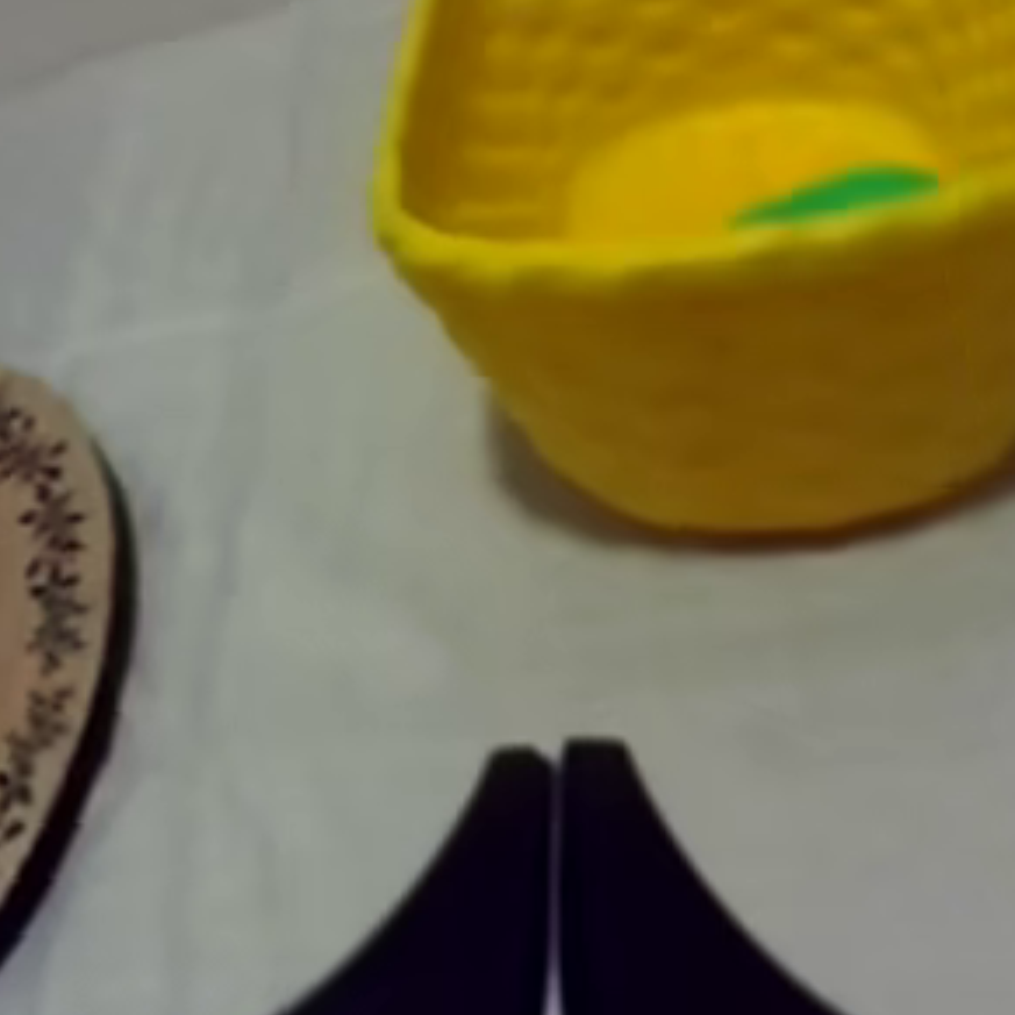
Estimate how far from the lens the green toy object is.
approximately 40.1 centimetres

